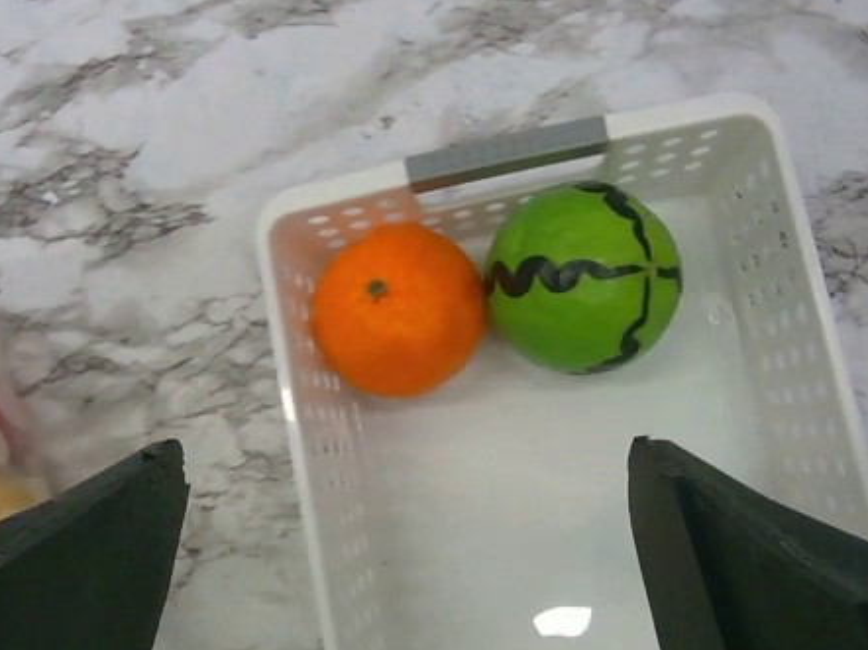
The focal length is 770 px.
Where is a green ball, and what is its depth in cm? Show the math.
Location: (584, 275)
Endpoints: (516, 212), (651, 346)
Span in the image = sqrt((651 - 516)**2 + (346 - 212)**2) = 190 px
Physical span ~ 7.6 cm
Distance = focal length * physical span / span in the image = 770 * 7.6 / 190 = 30.8 cm
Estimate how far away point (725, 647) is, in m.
0.101
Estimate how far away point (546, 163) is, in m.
0.309
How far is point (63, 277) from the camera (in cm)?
40.4
